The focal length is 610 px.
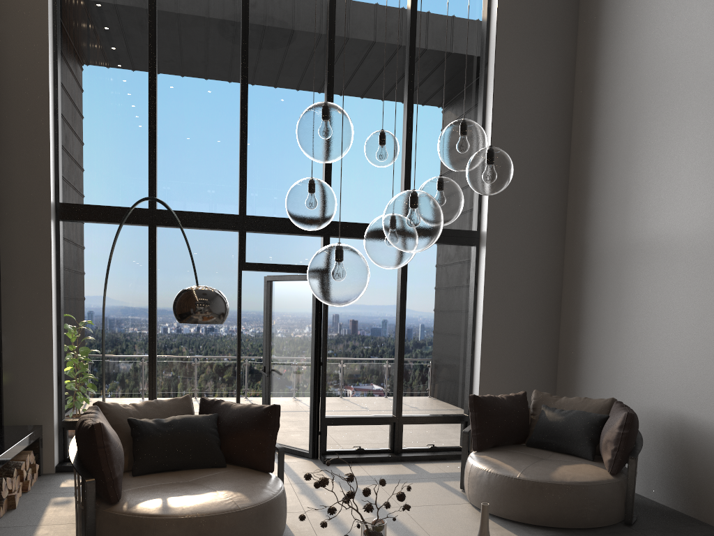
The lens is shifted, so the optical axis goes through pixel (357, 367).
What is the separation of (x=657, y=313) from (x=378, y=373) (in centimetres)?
280

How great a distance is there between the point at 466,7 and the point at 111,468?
5.94 m

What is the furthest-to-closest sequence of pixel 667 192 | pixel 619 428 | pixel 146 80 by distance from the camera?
pixel 146 80, pixel 667 192, pixel 619 428

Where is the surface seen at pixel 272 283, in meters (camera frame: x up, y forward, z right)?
(0.95, 6.90, -0.95)

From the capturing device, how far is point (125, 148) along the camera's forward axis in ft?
19.2

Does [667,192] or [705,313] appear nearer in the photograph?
[705,313]

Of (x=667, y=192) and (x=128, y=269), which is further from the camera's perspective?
(x=128, y=269)

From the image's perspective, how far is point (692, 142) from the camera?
504 centimetres

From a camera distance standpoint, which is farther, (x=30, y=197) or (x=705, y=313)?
(x=30, y=197)

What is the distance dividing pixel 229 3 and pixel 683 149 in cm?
443

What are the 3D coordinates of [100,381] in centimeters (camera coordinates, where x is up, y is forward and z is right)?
(-14, 600, -252)

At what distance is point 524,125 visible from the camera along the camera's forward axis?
654cm

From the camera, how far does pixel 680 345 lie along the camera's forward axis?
5.14 m

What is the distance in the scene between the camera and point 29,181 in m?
5.44

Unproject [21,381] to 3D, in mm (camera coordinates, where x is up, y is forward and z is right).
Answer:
(-127, 5580, -3063)

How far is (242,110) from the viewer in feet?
19.6

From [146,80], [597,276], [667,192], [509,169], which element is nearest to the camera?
[509,169]

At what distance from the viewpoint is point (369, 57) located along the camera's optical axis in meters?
6.34

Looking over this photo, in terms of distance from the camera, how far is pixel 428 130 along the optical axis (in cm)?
657

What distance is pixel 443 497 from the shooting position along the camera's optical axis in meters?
5.32

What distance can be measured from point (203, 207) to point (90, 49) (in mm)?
1723

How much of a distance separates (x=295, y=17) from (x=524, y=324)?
396cm

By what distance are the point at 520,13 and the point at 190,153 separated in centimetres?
375
